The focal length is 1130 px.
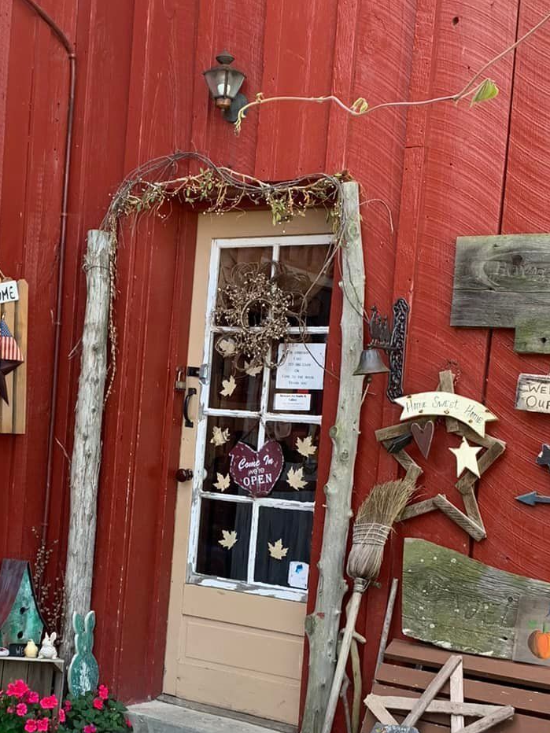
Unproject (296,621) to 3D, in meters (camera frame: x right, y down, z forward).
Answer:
(0.09, 1.12, 4.88)

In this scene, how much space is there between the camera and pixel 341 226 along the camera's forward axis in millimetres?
4622

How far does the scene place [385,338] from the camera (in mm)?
4517

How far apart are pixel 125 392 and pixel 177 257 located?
0.70m

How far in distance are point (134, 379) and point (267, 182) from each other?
110cm

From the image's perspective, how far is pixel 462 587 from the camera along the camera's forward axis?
4158mm

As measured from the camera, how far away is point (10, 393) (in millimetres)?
5057

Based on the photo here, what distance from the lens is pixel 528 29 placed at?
14.7 ft

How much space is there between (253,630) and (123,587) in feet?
2.16

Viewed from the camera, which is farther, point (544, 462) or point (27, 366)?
point (27, 366)

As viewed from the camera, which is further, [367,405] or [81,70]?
[81,70]

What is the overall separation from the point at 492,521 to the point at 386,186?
142cm

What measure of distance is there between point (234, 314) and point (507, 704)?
7.25 feet

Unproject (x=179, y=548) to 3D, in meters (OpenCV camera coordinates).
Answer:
(-0.46, 0.87, 5.32)

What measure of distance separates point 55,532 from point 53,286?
3.87 feet

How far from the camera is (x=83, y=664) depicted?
4.98m

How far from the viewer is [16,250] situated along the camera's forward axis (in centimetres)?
517

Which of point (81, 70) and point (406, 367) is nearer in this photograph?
point (406, 367)

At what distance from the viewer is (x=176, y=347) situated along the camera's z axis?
542cm

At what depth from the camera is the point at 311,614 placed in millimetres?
4544

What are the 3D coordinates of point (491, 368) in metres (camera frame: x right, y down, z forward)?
(0.81, 0.01, 4.32)
